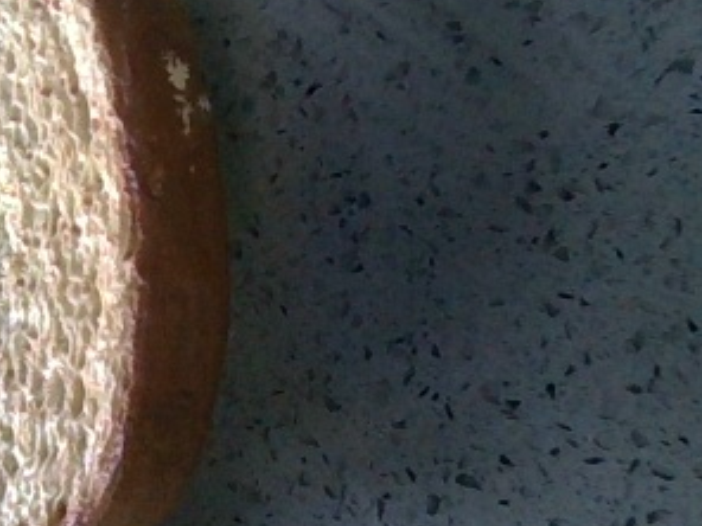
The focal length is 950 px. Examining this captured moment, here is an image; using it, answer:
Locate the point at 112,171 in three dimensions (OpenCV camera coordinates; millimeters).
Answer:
(-30, -11, 116)

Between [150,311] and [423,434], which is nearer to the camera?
[150,311]

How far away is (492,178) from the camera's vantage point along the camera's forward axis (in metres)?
0.138

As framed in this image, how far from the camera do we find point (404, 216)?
0.142 metres

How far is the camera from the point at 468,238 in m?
0.138

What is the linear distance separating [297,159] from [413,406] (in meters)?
0.043

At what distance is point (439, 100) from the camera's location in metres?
0.142

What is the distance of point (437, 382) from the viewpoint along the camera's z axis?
138 mm

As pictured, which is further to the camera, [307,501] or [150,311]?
[307,501]

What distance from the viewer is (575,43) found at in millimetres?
135

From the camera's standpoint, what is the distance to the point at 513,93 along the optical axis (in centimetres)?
13.8

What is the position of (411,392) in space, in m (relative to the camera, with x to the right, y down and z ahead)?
(0.009, 0.019, 0.140)

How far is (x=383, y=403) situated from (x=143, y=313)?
4.3 cm

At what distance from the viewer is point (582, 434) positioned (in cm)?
13.0

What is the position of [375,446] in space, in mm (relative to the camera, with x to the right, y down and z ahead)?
(4, 27, 141)

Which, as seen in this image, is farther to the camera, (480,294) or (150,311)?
(480,294)

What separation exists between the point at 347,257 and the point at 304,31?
3.7 centimetres

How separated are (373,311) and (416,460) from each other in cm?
2.3

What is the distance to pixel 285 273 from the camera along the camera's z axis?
149mm
